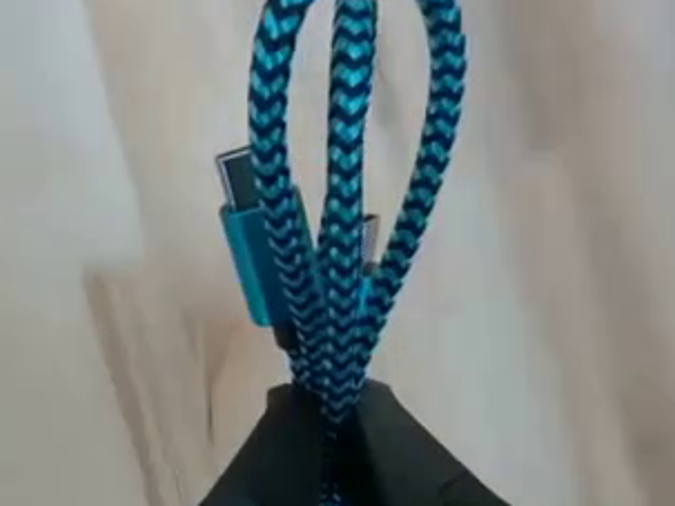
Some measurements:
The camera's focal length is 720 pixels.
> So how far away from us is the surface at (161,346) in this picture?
21.3 cm
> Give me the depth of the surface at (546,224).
24.6 cm
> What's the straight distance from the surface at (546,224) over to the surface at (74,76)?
15.7 cm
